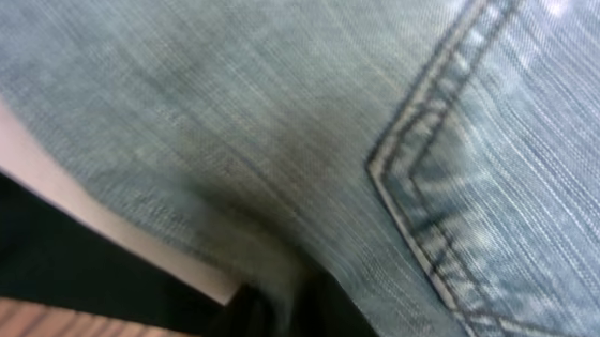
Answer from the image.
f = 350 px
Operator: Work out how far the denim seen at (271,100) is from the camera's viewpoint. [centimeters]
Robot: Roughly 12.2 centimeters from the viewpoint.
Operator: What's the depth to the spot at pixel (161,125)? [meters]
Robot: It's roughly 0.116 meters from the lens.
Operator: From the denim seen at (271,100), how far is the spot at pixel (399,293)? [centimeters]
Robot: ~8.2 centimeters
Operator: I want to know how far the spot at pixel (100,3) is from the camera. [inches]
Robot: 4.5 inches or so.
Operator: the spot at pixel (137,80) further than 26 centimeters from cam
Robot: no
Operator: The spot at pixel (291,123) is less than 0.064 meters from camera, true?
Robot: no
